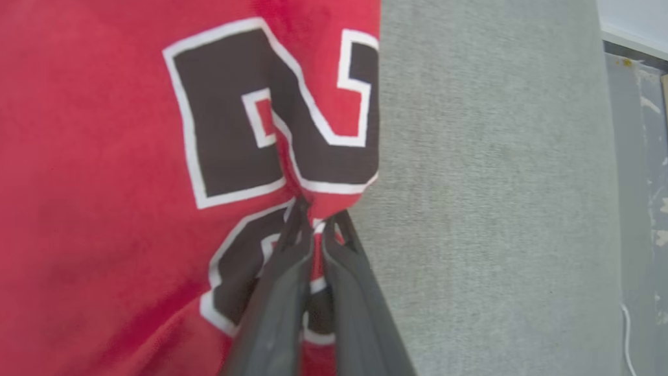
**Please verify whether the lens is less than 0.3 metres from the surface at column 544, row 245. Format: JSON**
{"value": true}

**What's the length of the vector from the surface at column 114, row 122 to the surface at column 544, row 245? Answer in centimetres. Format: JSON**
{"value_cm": 22.7}

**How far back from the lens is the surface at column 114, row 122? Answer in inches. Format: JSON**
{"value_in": 4.2}

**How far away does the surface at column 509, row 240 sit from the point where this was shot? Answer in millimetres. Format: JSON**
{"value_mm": 179}

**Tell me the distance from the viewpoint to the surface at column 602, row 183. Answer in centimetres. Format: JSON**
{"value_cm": 22.0}

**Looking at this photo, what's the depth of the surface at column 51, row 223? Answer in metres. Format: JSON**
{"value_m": 0.098}

